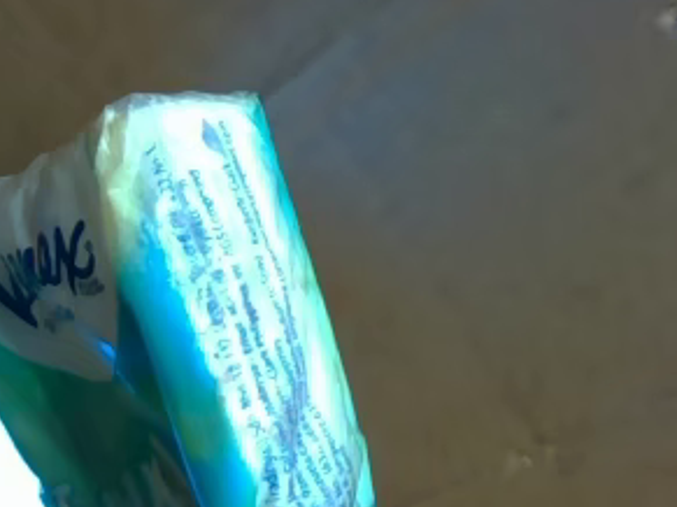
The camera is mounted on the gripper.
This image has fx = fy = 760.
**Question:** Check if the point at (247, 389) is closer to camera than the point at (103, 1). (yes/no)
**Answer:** Yes.

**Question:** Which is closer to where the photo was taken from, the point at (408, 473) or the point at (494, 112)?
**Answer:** point at (494, 112)

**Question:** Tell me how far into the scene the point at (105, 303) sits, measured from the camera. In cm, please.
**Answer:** 7.7

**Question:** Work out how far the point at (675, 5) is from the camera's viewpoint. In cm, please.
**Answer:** 16.8

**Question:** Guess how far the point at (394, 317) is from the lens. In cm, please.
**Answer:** 22.6

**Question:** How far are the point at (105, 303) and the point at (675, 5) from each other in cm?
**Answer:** 14.4

